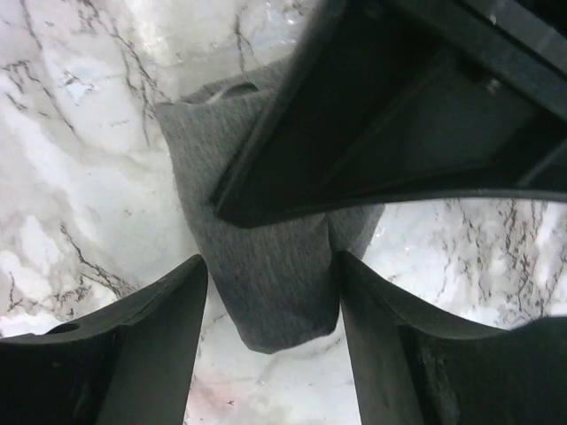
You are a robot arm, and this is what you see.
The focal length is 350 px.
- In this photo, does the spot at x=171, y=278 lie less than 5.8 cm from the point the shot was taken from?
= no
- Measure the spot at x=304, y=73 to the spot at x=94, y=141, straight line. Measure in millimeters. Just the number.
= 94
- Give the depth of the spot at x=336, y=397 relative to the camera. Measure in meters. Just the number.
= 0.191
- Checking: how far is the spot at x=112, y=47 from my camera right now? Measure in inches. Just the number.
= 4.7
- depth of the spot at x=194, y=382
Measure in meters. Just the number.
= 0.182
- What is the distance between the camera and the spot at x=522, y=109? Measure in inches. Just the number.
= 3.0
